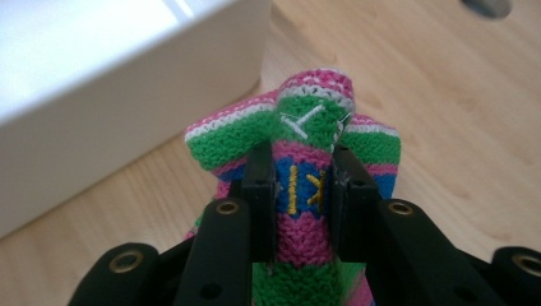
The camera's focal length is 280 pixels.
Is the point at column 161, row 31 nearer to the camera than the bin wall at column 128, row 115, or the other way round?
The point at column 161, row 31 is nearer.
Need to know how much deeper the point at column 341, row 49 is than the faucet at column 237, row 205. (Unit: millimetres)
I don't see the faucet anywhere in the frame.
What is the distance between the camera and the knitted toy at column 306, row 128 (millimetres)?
Roughly 90 mm.
